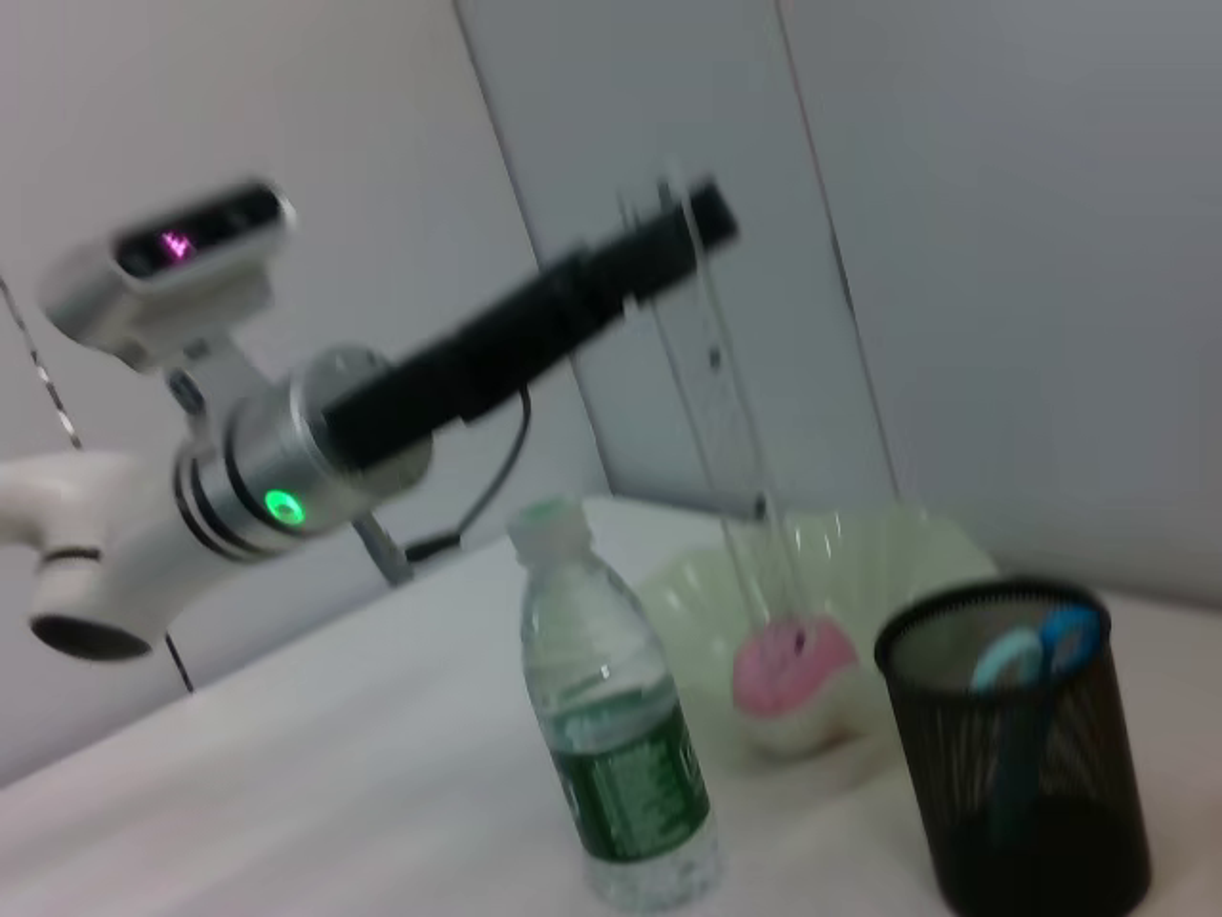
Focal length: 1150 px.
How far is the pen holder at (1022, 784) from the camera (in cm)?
39.2
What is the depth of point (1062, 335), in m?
0.595
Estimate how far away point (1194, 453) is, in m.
0.563
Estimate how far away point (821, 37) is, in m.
0.643
